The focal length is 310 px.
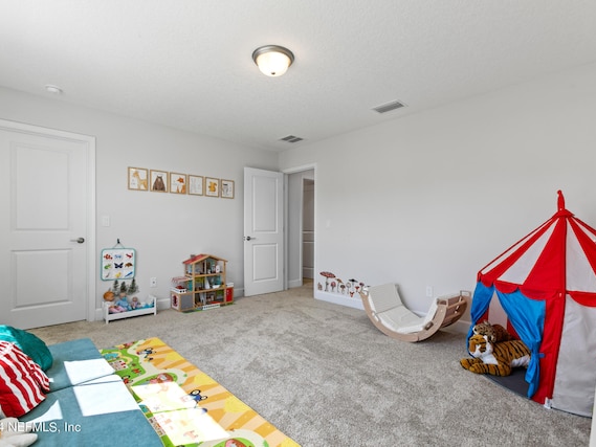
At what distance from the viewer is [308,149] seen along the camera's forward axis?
16.4 ft

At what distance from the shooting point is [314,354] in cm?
266

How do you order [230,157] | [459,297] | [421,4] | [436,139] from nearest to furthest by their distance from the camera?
[421,4]
[459,297]
[436,139]
[230,157]

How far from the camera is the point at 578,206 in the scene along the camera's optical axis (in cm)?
262

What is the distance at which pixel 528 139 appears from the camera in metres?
2.88

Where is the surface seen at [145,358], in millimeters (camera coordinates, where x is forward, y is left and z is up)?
(2562, 1253, -1107)

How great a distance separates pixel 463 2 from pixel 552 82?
152 cm

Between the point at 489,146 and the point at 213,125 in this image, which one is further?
the point at 213,125

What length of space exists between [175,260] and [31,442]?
3287mm

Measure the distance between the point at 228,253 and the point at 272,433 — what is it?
3.39 m

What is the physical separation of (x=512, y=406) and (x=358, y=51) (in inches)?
104

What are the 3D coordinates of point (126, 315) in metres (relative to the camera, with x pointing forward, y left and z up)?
(3.66, 2.01, -1.08)

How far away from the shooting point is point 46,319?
339cm

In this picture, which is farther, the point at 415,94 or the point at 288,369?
the point at 415,94

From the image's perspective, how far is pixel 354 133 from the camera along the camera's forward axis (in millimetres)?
4337

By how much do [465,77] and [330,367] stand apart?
2780 mm

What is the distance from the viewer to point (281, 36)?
2.24 metres

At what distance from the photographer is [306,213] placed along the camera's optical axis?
275 inches

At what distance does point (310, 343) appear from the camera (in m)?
2.90

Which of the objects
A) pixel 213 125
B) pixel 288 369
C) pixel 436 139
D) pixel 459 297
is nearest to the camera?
pixel 288 369

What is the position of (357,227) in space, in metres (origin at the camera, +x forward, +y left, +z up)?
(4.29, -0.83, -0.06)

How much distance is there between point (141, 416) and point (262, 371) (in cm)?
116

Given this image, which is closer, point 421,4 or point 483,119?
point 421,4
